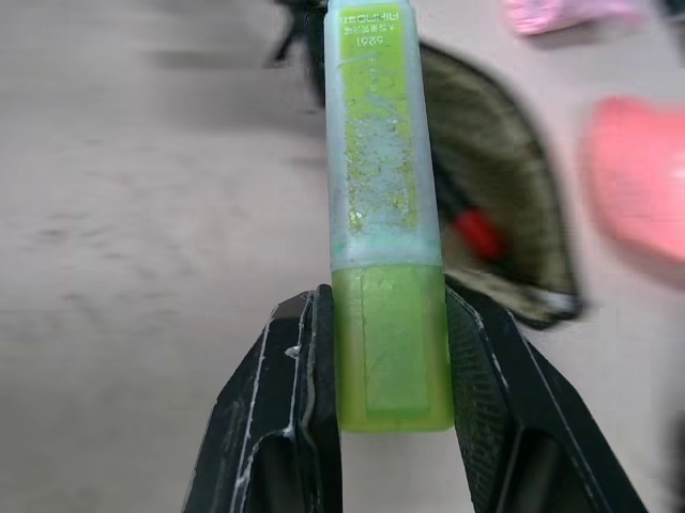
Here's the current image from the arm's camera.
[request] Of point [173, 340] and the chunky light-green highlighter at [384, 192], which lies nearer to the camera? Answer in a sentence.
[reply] The chunky light-green highlighter at [384, 192] is the nearer one.
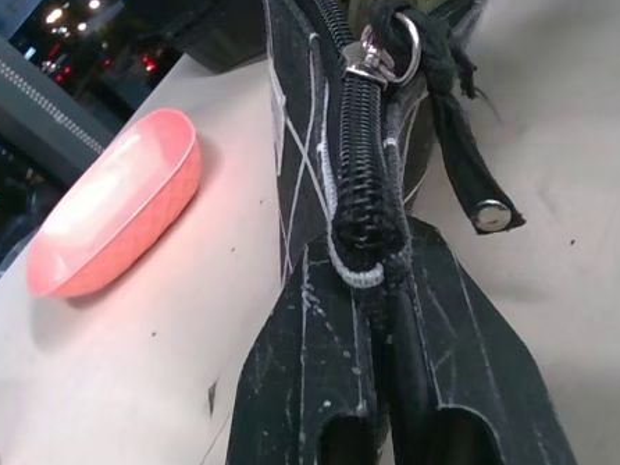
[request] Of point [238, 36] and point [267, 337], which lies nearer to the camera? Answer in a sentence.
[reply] Point [267, 337] is the nearer one.
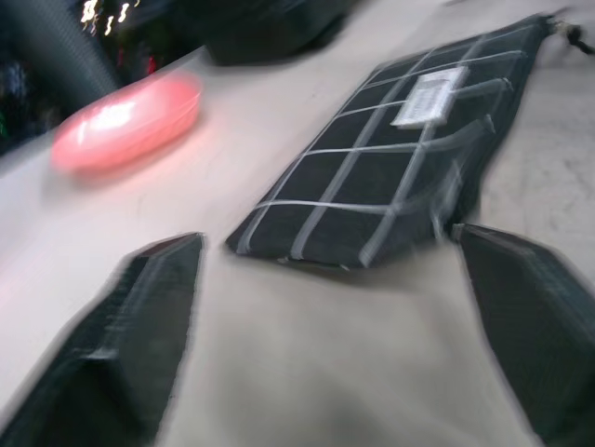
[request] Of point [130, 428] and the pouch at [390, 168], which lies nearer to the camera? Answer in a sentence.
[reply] Point [130, 428] is the nearer one.
